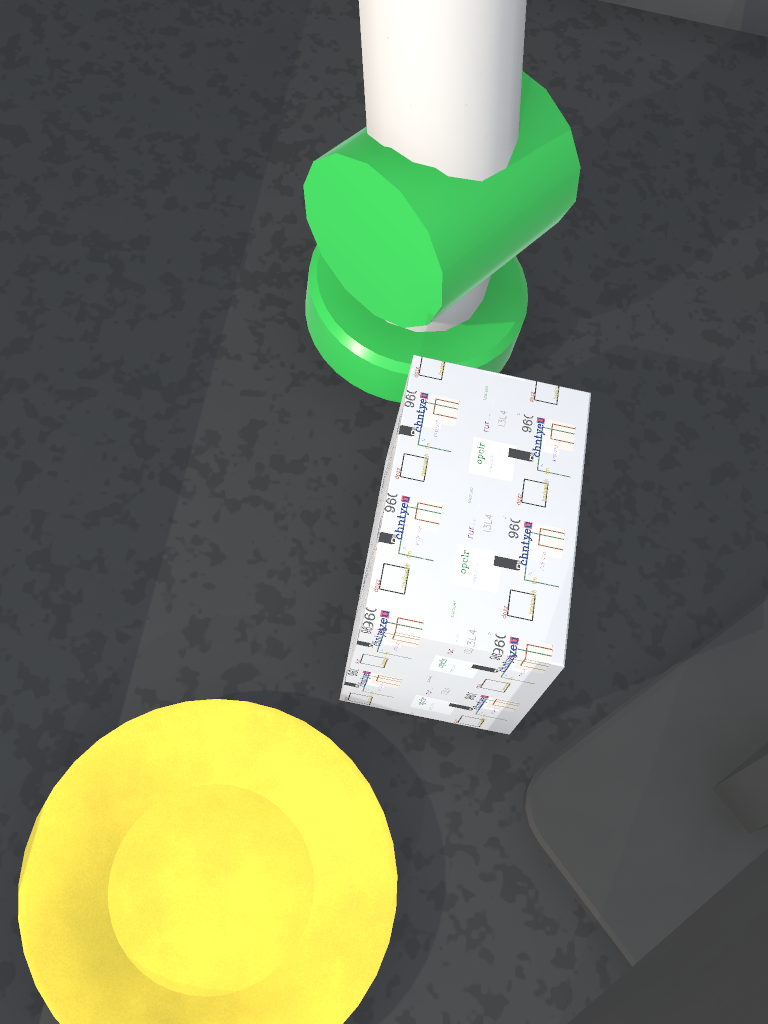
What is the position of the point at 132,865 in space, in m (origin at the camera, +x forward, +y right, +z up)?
(0.485, -0.107, -0.151)

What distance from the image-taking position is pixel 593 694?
21.73 inches

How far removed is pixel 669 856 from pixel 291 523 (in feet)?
0.78

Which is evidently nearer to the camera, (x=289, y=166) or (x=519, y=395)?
(x=519, y=395)

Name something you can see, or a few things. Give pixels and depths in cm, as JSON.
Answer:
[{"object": "box", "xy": [471, 548], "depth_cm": 46.8}]

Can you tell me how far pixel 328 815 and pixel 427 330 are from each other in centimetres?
25.0

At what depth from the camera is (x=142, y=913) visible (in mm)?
477

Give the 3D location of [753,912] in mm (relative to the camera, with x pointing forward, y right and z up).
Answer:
(352, 114, -124)

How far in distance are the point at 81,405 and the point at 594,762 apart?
311mm

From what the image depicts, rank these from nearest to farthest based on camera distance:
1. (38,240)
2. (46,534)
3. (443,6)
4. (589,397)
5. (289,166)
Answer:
(443,6)
(589,397)
(46,534)
(38,240)
(289,166)

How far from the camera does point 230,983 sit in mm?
470

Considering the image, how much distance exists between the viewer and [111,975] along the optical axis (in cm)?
46.1

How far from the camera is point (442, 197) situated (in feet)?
1.63

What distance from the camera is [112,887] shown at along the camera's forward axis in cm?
48.0

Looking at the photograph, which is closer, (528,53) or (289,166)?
(289,166)

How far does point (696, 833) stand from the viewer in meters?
0.52

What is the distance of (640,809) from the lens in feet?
1.70

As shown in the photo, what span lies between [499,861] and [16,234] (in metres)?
0.42
